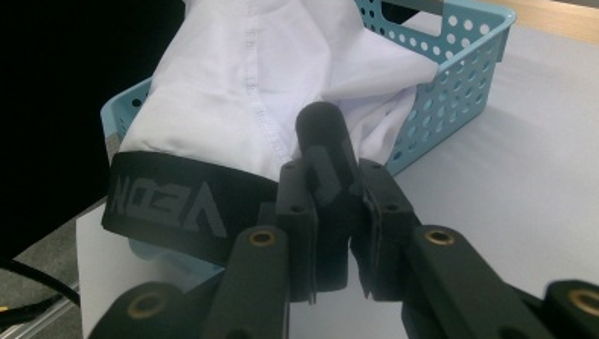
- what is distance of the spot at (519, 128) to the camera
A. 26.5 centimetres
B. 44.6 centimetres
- A
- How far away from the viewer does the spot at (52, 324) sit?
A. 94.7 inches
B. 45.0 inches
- B
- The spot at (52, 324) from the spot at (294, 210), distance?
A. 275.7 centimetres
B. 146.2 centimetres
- B
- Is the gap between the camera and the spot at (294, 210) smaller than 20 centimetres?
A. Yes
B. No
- A
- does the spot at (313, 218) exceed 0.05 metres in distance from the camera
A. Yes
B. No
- A
